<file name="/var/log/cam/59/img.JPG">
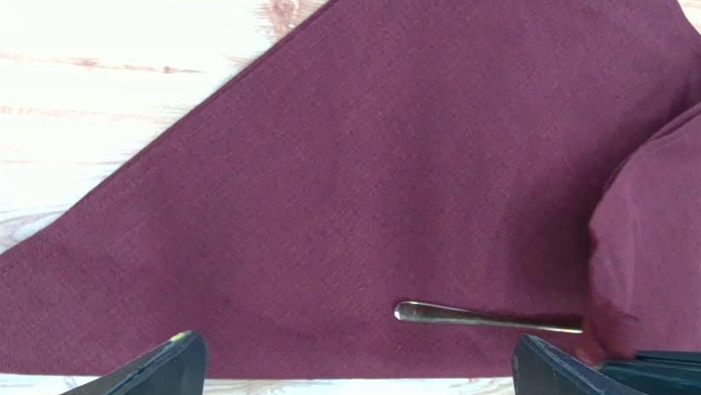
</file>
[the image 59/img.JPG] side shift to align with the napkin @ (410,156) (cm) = 2.7 to the right
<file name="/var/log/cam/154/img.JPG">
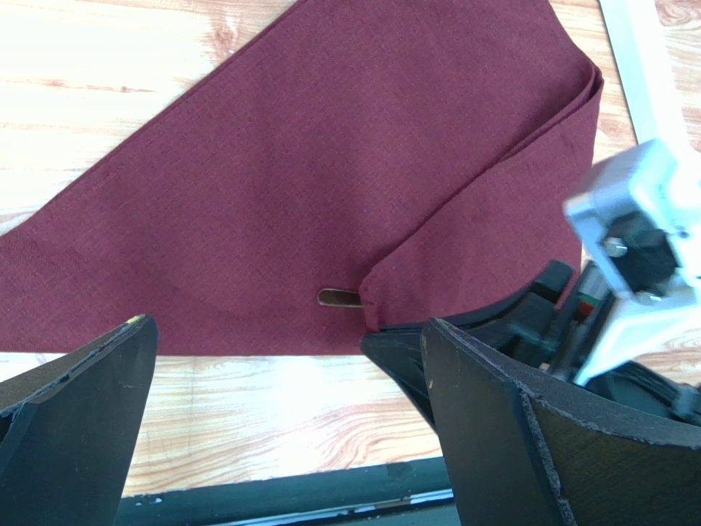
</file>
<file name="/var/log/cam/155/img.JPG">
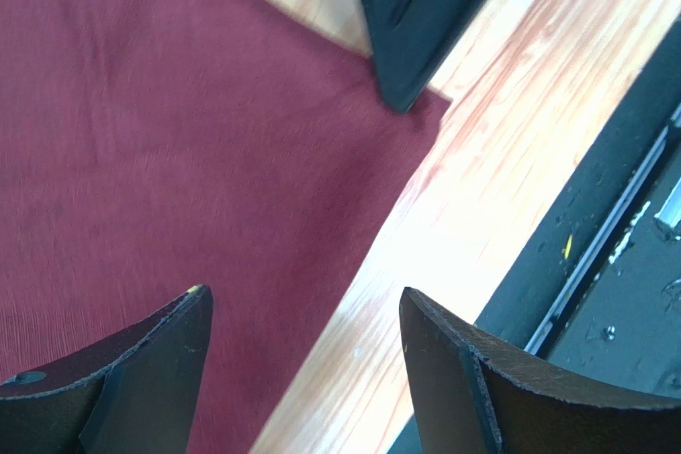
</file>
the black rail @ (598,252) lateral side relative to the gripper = right
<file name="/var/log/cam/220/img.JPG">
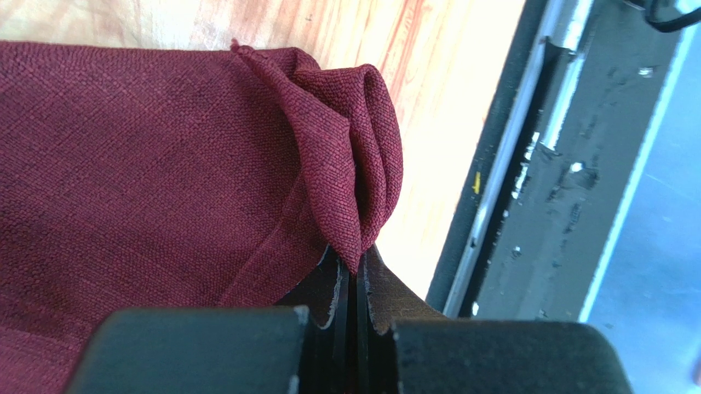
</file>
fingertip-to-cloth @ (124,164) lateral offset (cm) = 7.0 to the left
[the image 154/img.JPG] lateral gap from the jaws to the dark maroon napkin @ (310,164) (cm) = 1.2 to the right
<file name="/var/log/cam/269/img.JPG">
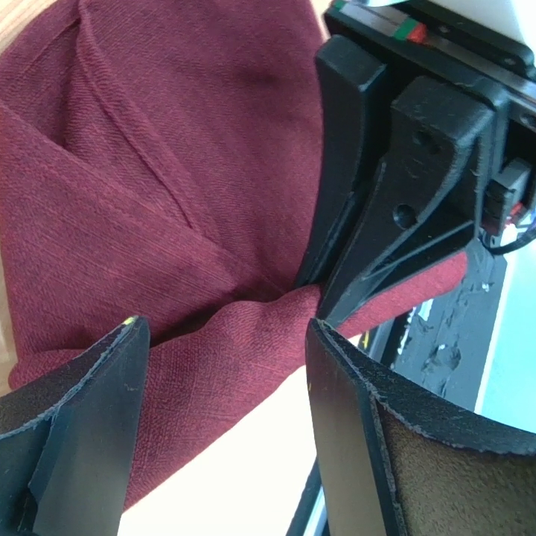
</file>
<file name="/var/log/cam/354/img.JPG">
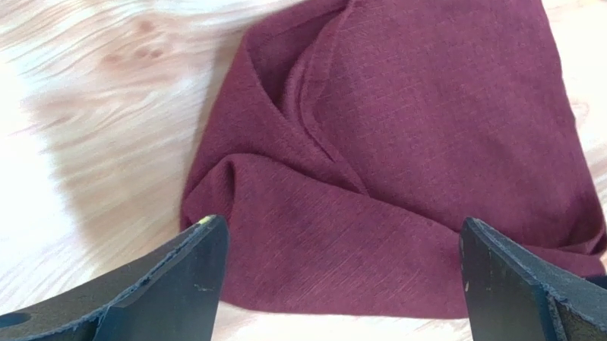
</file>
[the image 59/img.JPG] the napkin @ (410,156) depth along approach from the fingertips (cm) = 17.8
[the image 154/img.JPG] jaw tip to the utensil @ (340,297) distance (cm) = 18.1
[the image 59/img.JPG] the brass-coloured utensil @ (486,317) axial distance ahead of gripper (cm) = 11.8
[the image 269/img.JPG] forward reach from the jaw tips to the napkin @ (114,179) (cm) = 6.0
